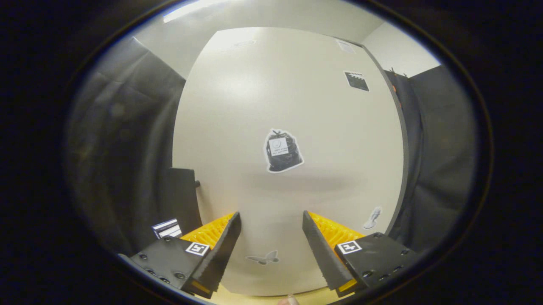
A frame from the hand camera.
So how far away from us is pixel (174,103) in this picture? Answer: 688 mm
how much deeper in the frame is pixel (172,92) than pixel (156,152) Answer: 89 mm
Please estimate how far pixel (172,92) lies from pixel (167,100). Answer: 90 mm
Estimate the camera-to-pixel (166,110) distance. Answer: 625 mm
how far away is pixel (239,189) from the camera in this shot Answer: 159 mm
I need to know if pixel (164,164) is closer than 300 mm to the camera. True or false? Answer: False
